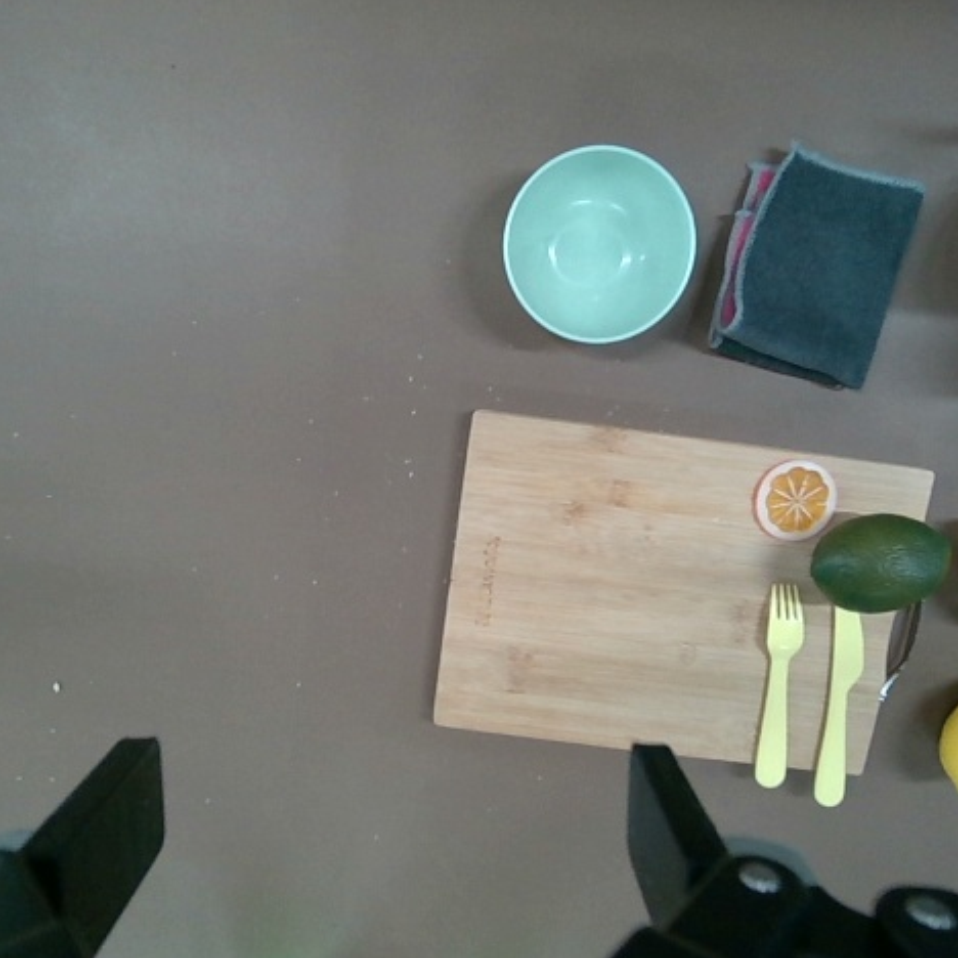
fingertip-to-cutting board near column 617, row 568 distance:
17 inches
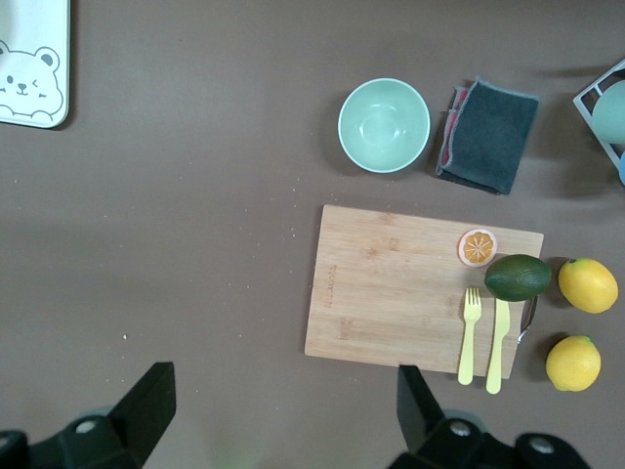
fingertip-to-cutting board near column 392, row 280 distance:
17 inches
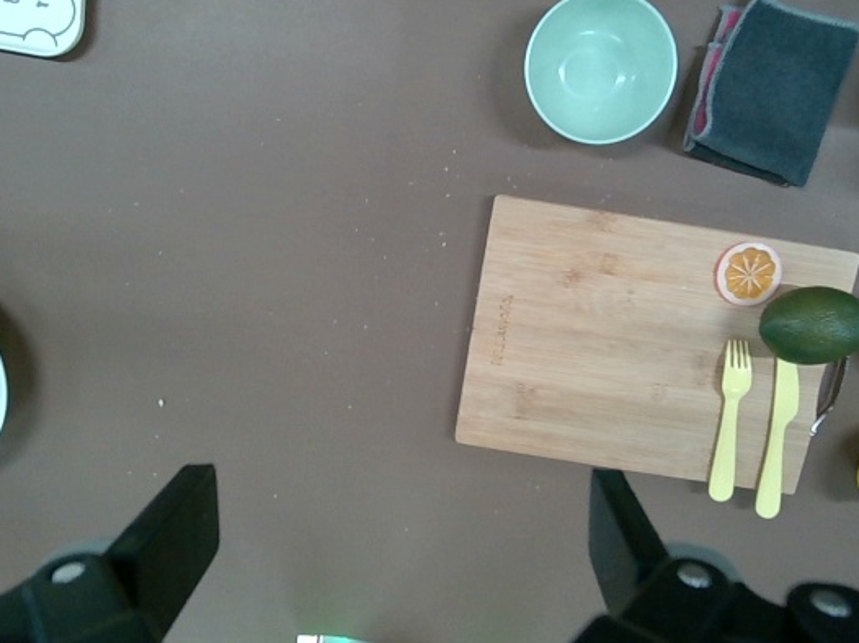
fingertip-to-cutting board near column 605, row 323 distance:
17 inches
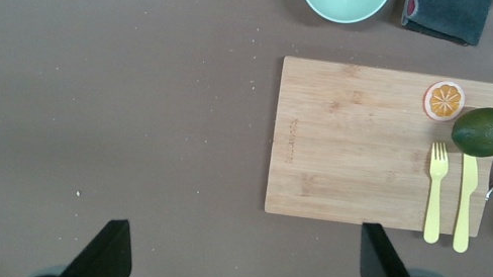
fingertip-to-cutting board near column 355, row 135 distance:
17 inches
